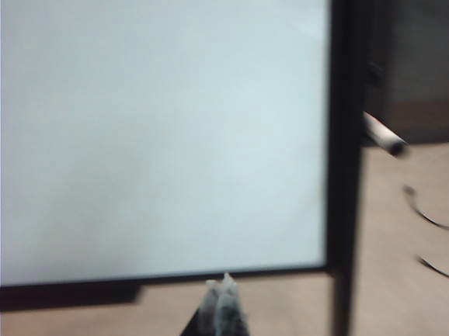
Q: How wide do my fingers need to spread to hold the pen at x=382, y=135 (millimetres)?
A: Approximately 16 millimetres
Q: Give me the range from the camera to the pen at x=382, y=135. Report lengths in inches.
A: Approximately 12.0 inches
